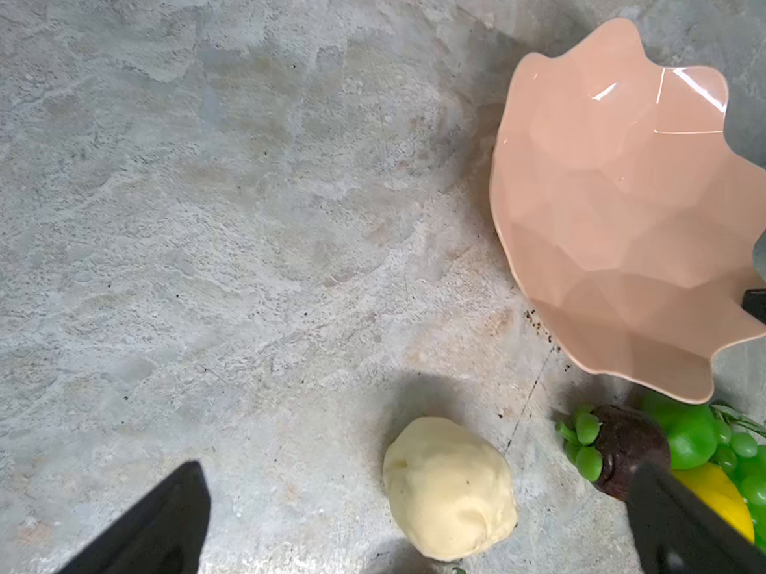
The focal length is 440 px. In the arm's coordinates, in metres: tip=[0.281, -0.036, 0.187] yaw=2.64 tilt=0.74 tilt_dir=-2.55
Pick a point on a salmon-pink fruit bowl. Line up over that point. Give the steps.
Salmon-pink fruit bowl: pixel (632, 212)
Going straight down, the gripper lands at: (292, 375)
Gap right in the image: about 0.280 m
Gap up in the image: about 0.114 m
Image right, in the arm's axes = (cos(yaw), sin(yaw)) = (cos(2.64), sin(2.64)) = (-0.877, 0.481)
Image up, in the arm's axes = (-sin(yaw), cos(yaw)) = (-0.481, -0.877)
Move = gap right * image right + gap up * image up = 0.280 * (-0.877, 0.481) + 0.114 * (-0.481, -0.877) = (-0.300, 0.035) m
New position = tip + move = (0.281, -0.036) + (-0.300, 0.035) = (-0.019, -0.001) m
Length of the move = sqrt((-0.300)^2 + 0.035^2) = 0.302 m
Lined up to begin with (within 0.02 m)? 0.302 >= 0.02, so no
